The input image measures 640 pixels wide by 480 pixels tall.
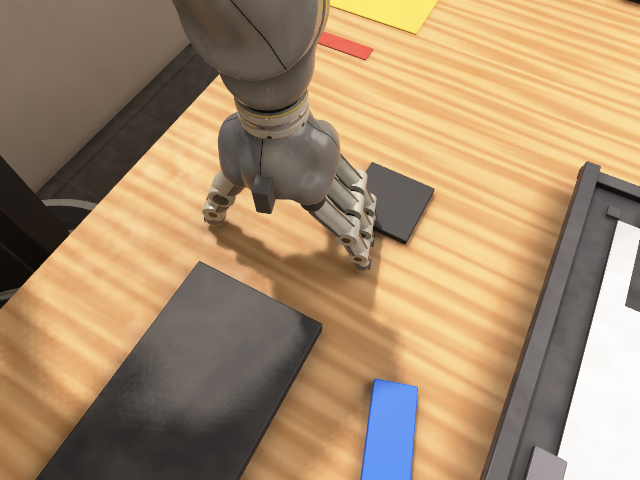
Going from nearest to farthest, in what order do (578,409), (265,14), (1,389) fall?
1. (265,14)
2. (578,409)
3. (1,389)

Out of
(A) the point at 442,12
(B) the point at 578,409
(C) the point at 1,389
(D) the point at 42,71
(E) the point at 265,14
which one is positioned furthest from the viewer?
(D) the point at 42,71

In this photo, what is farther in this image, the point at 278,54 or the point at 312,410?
the point at 312,410

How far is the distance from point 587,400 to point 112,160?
5.033 ft

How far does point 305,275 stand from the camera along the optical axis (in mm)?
544

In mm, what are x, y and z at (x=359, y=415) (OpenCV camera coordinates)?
(40, 176, 467)

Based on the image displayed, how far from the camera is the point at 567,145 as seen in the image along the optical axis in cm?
64.4

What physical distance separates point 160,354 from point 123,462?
10.1 centimetres

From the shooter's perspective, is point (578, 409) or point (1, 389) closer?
point (578, 409)

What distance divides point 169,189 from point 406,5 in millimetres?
513

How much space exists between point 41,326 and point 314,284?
11.95 inches

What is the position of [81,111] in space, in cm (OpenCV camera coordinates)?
(-78.1, -42.1, 152.8)

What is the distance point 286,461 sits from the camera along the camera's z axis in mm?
446

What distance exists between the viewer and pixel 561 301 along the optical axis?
0.499 m

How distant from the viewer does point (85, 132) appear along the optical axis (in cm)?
158.0

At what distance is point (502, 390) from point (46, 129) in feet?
4.891

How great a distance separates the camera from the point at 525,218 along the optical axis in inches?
23.00

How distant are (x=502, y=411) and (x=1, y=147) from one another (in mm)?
1461

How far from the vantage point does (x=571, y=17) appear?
78.3 centimetres

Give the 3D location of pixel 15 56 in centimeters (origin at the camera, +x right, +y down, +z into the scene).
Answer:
(-81.9, -49.3, 125.5)

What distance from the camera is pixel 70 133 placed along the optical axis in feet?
5.004

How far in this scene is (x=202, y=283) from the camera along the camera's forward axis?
51.6 centimetres

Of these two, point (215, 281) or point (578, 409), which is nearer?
point (578, 409)
